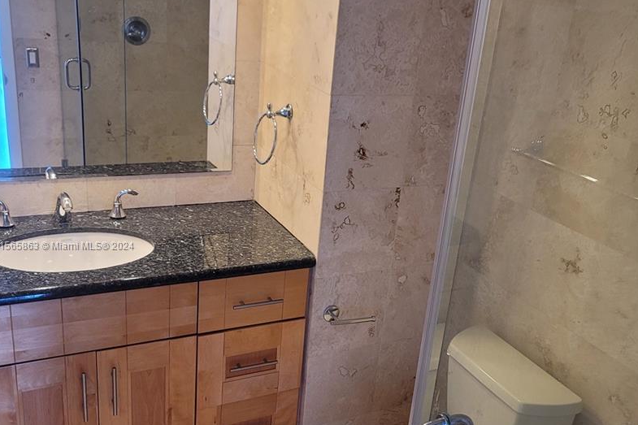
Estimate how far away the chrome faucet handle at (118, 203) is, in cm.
249.6
